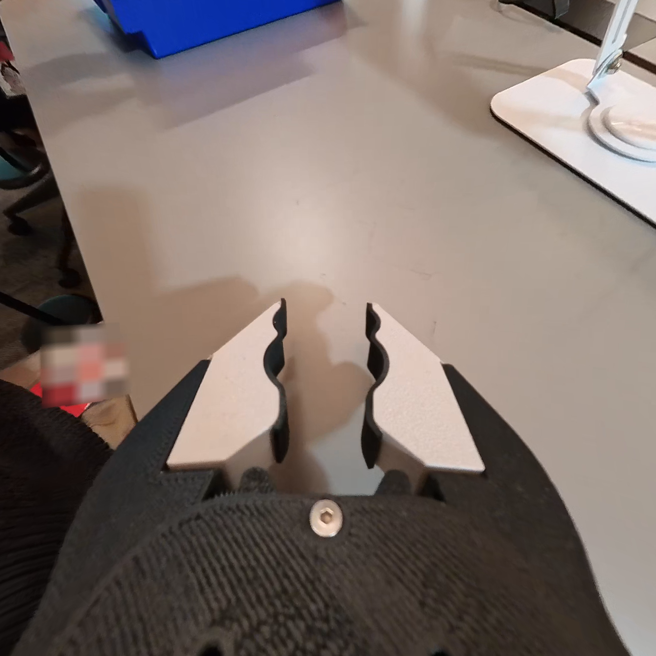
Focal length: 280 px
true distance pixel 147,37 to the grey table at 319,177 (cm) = 26
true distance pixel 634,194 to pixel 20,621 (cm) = 47
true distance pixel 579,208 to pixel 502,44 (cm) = 26
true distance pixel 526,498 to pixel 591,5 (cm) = 63
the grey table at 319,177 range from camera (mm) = 233
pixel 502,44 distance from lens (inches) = 13
